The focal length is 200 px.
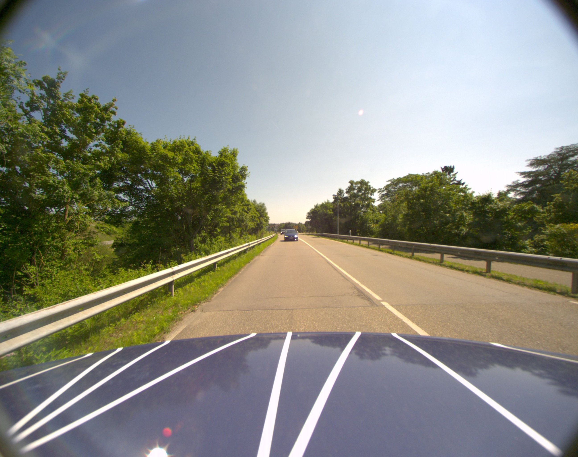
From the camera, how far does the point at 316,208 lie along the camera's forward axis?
226 feet

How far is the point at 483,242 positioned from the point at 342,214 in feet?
85.9

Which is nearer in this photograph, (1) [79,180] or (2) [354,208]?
(1) [79,180]

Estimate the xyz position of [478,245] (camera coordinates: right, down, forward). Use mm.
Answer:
(11411, 900, 12280)

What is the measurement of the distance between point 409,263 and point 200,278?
8.41 metres

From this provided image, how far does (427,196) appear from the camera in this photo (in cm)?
1782

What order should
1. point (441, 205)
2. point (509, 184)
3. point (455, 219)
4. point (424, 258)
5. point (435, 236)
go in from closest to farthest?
point (424, 258)
point (455, 219)
point (441, 205)
point (435, 236)
point (509, 184)

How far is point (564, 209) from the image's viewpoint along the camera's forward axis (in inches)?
934

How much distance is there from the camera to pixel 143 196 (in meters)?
14.7

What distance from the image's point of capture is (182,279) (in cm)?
485

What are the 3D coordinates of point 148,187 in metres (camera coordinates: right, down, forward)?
(-8.99, -2.77, 12.89)

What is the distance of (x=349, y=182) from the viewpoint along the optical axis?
1641 inches

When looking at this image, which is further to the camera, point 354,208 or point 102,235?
point 354,208

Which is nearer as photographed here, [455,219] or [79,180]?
[79,180]

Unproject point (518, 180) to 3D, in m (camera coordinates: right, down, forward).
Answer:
(51.60, -11.25, 45.91)

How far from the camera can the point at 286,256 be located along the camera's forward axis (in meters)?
12.5

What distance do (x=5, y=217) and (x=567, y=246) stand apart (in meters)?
28.8

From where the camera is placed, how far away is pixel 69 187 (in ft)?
21.6

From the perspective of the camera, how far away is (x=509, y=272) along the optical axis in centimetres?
809

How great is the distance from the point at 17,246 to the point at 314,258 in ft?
35.3

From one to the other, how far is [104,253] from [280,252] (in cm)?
2362

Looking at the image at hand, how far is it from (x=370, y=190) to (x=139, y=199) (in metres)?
35.8

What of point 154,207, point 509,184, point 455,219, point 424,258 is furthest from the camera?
point 509,184
